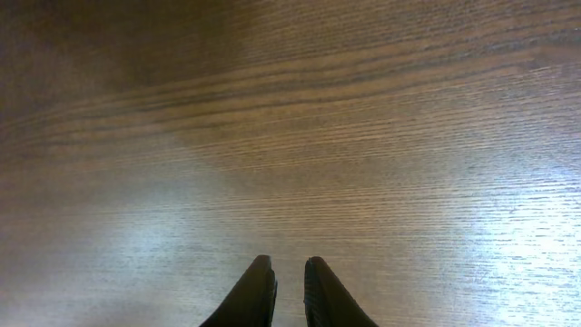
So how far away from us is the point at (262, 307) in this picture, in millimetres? 72 millimetres
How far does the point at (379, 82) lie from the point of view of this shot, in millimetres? 182 millimetres
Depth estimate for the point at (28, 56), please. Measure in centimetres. 25.5 centimetres
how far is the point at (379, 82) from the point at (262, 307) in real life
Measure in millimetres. 153 millimetres
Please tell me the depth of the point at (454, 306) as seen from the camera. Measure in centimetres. 21.2 centimetres
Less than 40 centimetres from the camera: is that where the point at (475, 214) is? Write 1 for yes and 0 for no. 1
